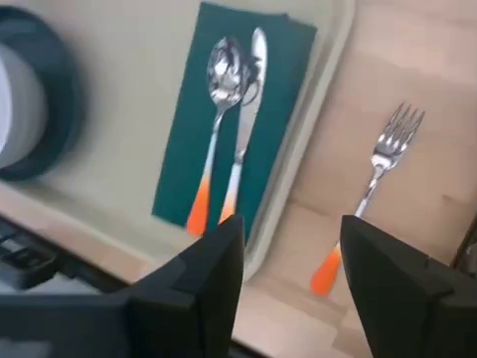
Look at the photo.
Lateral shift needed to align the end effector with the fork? Right by 109 millimeters
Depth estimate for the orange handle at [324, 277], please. Roughly 325 millimeters
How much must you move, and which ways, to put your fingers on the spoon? Left by 46 millimeters, up by 37 millimeters, forward by 235 millimeters
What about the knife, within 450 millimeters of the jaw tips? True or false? True
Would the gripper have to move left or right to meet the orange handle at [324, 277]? Right
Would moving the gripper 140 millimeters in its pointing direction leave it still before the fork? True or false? True
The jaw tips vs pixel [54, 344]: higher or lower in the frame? Higher
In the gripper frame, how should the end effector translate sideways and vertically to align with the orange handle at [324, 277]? Right by 50 millimeters, down by 154 millimeters
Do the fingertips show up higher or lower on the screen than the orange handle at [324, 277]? Higher
